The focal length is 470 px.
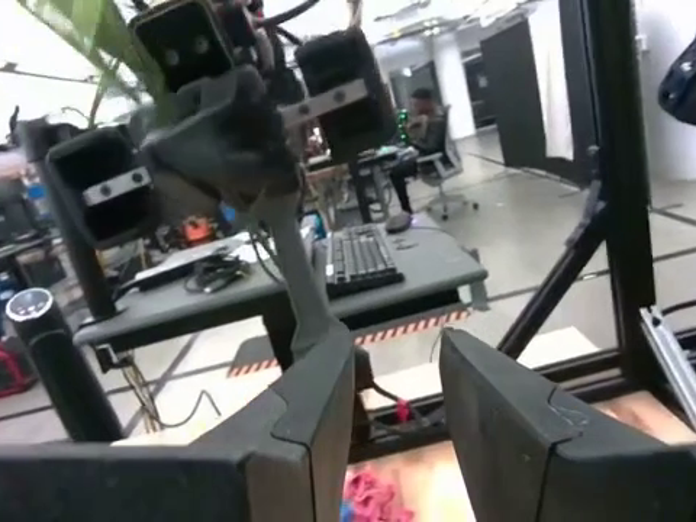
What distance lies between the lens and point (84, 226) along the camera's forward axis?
26.8 centimetres

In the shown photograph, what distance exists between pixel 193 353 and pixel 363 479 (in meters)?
2.87

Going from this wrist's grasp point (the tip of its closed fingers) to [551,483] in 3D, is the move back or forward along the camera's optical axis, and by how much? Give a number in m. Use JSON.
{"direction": "back", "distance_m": 0.052}

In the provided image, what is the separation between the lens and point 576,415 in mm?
64

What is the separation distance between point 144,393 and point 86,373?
46.2 centimetres

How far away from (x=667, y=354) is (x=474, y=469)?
0.53 m

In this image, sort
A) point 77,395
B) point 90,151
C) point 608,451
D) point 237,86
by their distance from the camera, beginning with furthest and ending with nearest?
point 77,395 → point 90,151 → point 237,86 → point 608,451

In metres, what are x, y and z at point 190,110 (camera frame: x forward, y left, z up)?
(0.227, 0.076, 0.072)

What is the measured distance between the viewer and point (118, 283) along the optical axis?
1.01 meters

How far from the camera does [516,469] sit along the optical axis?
6.6cm

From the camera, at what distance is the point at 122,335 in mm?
893

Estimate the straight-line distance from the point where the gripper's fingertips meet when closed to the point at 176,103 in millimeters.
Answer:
179

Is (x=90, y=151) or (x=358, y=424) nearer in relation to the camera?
(x=90, y=151)

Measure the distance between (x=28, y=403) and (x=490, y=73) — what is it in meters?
5.21

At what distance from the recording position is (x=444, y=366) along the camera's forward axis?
100 mm

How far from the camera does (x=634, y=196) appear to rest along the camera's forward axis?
478 mm

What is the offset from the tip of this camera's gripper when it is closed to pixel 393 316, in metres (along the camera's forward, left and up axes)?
(0.776, -0.075, -0.085)

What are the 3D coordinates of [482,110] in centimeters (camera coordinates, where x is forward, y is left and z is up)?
(513.6, -147.4, 164.8)

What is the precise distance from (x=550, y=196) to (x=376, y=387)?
4387mm

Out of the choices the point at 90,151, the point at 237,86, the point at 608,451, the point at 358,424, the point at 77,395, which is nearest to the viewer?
the point at 608,451

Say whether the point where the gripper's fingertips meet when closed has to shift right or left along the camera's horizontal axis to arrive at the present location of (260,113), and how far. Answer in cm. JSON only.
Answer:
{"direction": "left", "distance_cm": 5.5}

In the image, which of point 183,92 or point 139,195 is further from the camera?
point 139,195

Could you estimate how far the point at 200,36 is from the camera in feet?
0.82

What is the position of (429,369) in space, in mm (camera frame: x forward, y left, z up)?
(710, -125, -164)

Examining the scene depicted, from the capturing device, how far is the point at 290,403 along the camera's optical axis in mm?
69
